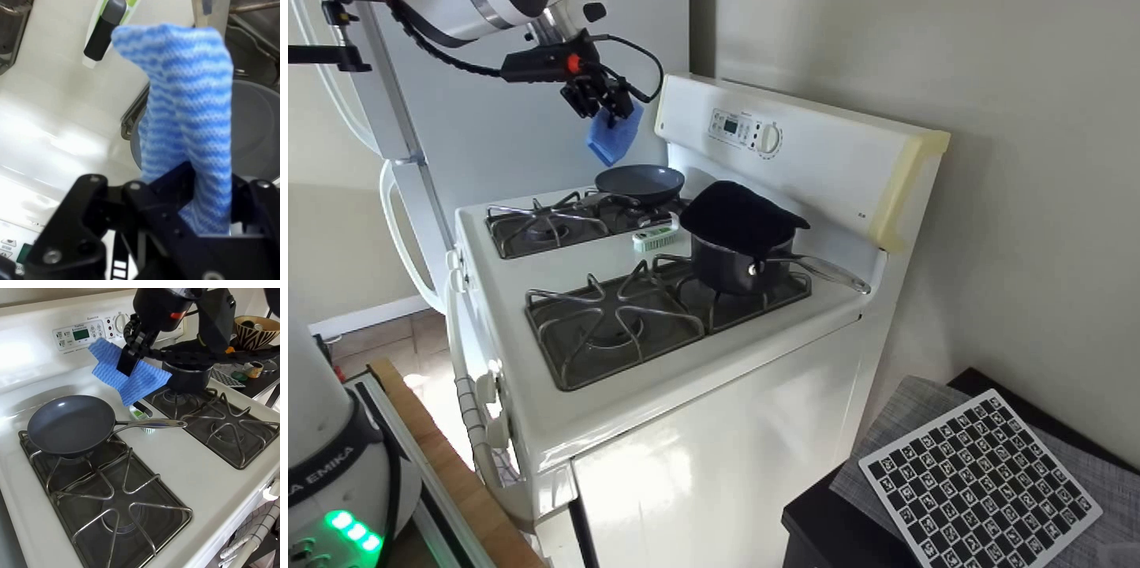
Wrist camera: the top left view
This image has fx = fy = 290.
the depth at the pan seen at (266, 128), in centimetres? 37 centimetres.
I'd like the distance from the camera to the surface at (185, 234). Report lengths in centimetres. 9 centimetres.
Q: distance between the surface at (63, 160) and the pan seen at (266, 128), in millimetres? 316 millimetres.
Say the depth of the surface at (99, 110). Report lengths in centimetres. 44 centimetres.
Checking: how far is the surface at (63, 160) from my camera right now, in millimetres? 479 millimetres.
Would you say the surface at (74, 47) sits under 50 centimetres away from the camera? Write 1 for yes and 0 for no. 1
